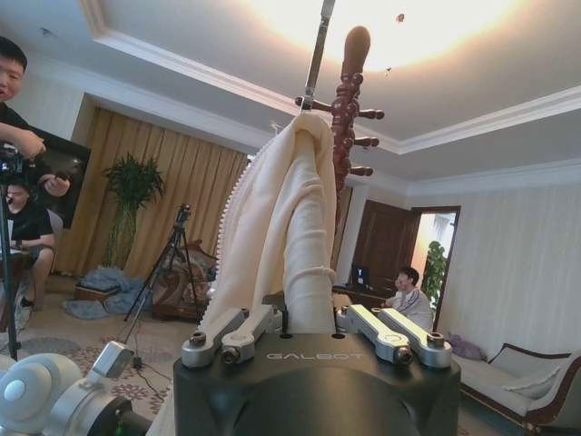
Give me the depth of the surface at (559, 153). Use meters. 3.16 meters
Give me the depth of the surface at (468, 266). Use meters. 4.08 meters
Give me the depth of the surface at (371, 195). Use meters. 5.09 meters
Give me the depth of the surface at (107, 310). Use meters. 3.28 meters
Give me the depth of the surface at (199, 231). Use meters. 4.55 meters
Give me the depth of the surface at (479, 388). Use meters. 2.86 meters
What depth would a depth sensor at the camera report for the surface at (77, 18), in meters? 2.69 meters
